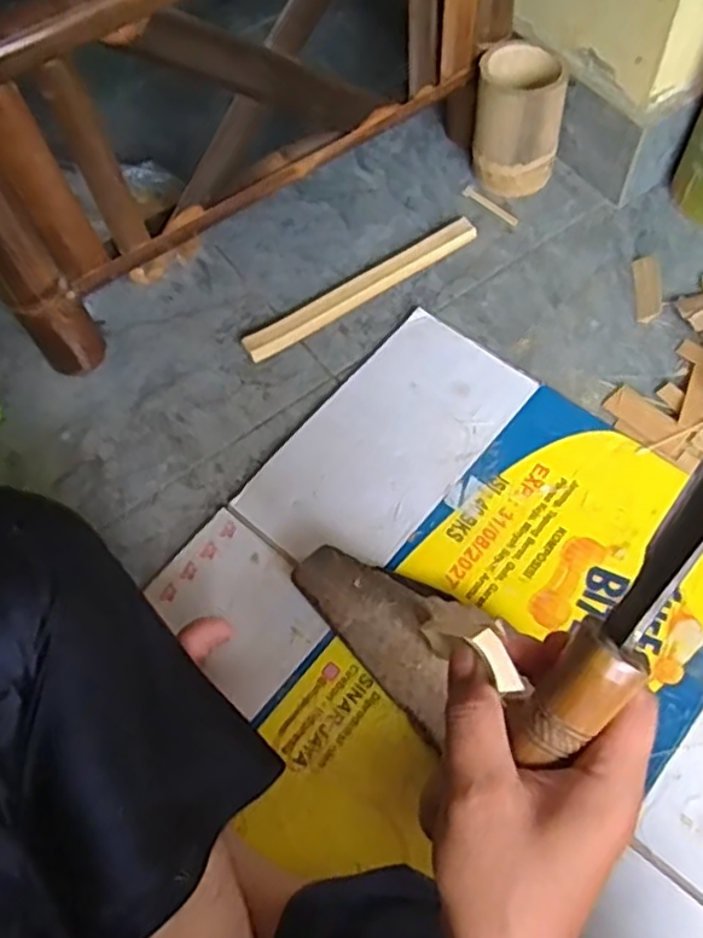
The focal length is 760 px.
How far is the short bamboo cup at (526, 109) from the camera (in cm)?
79.0
